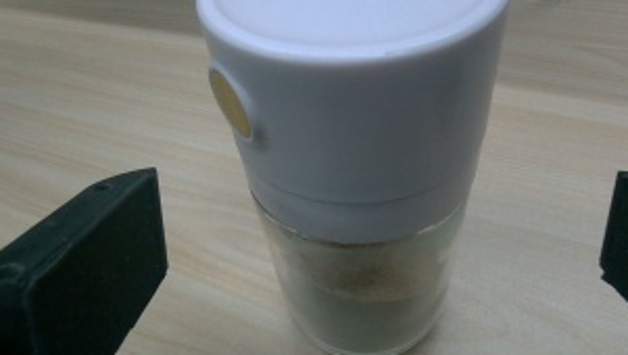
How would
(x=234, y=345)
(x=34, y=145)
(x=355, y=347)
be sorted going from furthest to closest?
1. (x=34, y=145)
2. (x=234, y=345)
3. (x=355, y=347)

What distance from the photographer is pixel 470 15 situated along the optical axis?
0.256ft

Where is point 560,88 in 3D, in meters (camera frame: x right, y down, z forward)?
(0.156, -0.056, 0.275)

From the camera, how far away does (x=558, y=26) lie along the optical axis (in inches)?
12.66

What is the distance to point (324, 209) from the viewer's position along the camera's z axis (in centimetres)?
10.4

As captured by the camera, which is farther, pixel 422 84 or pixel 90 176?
pixel 90 176

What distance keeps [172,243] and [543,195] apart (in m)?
0.187

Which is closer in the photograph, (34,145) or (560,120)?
(560,120)

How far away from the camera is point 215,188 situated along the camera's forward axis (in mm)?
249

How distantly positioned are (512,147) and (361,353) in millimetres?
146

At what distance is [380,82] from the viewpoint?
0.252 ft

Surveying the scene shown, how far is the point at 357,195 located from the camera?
9.8cm

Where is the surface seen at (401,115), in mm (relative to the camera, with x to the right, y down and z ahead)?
(16, -11, 83)

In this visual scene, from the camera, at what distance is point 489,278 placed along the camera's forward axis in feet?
0.648

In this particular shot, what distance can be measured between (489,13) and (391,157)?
32 millimetres

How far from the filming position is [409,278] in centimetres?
12.9

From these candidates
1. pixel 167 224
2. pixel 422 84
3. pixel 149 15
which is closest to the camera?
pixel 422 84

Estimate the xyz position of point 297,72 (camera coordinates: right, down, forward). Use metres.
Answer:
(-0.003, -0.018, 0.078)

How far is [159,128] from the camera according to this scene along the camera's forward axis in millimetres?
287

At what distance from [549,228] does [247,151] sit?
0.169 m

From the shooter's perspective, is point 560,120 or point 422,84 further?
point 560,120

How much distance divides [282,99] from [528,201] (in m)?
0.181
